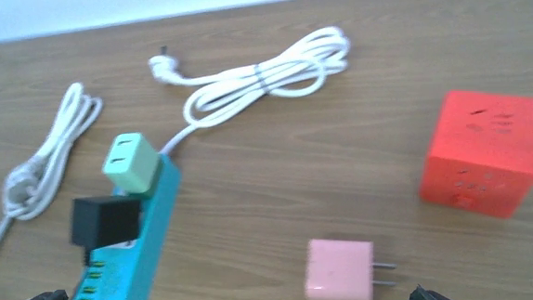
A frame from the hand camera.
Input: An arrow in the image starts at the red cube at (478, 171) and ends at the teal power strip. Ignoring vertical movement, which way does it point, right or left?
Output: Left.
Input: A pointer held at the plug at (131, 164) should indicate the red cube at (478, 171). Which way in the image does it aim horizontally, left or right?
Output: Right.
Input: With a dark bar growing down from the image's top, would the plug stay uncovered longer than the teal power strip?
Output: No.
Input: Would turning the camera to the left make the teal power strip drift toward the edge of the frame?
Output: No.
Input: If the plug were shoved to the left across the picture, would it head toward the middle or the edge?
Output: The edge.
